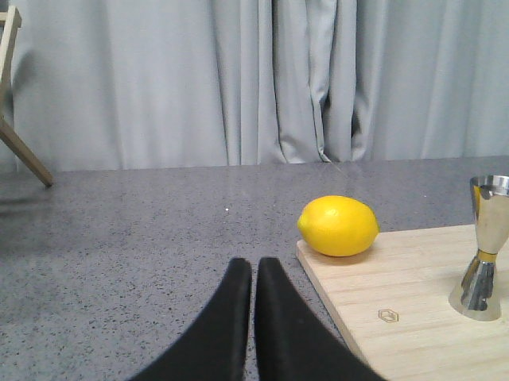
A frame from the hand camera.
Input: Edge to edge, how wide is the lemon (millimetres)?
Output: It measures about 83 millimetres.
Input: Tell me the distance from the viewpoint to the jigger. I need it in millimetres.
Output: Approximately 334 millimetres.
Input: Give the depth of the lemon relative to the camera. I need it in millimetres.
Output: 385 millimetres or so.
